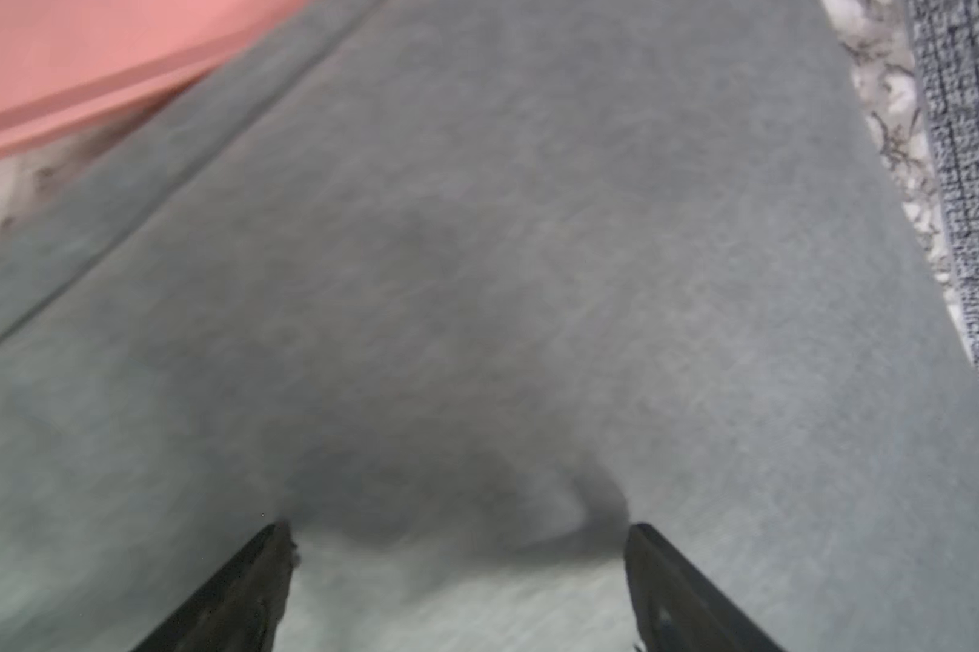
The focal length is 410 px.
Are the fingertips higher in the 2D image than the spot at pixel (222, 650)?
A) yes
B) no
A) yes
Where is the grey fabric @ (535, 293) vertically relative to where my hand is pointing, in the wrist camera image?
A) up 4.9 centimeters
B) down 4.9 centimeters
A) up 4.9 centimeters
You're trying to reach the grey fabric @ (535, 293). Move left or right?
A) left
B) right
B) right
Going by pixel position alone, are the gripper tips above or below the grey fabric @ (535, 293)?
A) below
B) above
A) below
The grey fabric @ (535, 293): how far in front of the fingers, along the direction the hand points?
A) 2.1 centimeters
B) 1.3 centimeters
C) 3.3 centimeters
C) 3.3 centimeters
